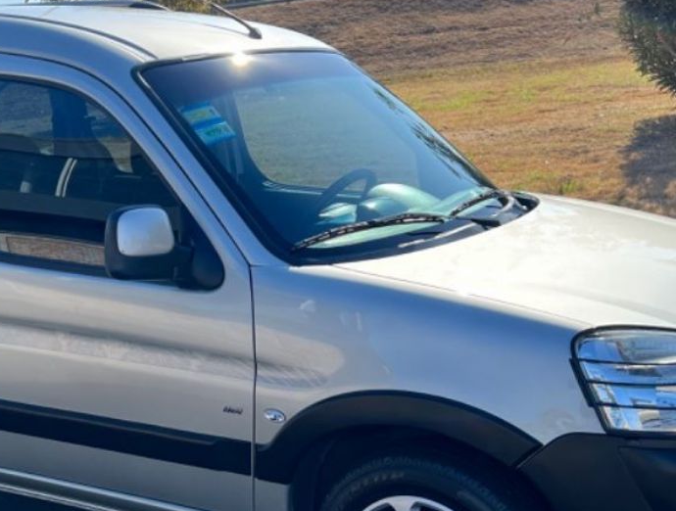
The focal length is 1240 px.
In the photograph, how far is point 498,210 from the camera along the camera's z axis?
4.36m

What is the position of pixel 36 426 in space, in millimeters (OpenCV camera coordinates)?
(-992, 562, 4025)

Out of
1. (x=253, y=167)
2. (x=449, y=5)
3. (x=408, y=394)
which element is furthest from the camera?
(x=449, y=5)

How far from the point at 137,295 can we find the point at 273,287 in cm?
46

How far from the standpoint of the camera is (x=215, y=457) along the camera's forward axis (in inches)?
147

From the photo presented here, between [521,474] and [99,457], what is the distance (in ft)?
4.65

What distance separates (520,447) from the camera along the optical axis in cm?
324

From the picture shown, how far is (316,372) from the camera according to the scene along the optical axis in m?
3.51

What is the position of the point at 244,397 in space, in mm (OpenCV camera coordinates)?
(-275, 419, 3635)

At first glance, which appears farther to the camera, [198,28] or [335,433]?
[198,28]

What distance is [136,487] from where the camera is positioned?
3936mm

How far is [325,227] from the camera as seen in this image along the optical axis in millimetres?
3829

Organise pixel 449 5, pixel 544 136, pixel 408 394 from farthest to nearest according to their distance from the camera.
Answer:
pixel 449 5 > pixel 544 136 > pixel 408 394

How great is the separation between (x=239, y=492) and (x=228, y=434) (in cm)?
20

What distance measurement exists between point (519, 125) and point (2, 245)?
39.1 ft

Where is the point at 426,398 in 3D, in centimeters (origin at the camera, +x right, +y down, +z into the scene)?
(24, 38, 334)

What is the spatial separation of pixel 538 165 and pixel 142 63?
884cm

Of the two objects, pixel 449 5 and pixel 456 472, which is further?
pixel 449 5

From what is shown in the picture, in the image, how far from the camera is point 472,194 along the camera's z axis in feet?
14.7

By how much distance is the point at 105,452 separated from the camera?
3.93 m

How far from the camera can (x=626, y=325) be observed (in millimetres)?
3310

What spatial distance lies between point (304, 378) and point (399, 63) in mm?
22609

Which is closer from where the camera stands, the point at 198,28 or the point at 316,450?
the point at 316,450
